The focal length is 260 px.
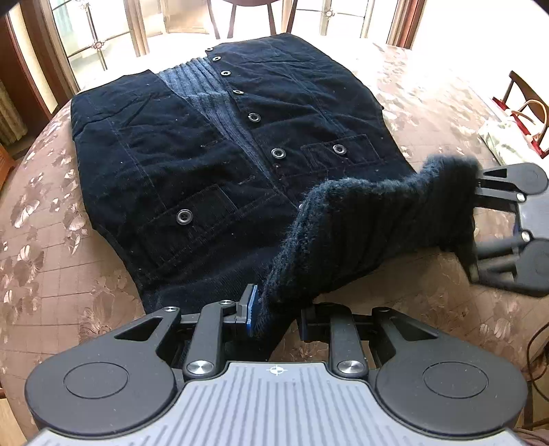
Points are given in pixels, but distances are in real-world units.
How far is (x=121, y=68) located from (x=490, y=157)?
0.86 m

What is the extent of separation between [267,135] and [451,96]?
1.746 feet

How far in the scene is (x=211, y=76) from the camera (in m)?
0.39

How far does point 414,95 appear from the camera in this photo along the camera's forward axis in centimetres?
42.9

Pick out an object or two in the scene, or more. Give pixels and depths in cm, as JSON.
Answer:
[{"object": "table", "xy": [429, 113], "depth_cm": 39.9}, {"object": "ribbed blue-grey panel", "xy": [213, 100], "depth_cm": 34.9}, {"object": "whole vest", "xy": [223, 154], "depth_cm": 28.4}]

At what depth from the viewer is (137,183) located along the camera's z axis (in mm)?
248

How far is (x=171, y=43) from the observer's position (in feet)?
7.09

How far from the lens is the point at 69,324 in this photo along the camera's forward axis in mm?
189

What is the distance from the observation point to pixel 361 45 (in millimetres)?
557

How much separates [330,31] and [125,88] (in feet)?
7.85

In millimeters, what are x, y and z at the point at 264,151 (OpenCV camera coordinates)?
(-13, -93, 290)

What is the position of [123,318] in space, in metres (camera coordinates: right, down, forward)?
(-0.144, 0.082, 0.201)

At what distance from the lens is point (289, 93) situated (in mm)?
354

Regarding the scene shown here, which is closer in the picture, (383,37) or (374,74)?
(374,74)

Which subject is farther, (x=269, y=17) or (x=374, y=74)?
(x=269, y=17)

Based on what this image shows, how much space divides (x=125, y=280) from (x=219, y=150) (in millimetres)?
180

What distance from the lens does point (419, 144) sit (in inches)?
13.48

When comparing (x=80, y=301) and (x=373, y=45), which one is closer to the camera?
(x=80, y=301)
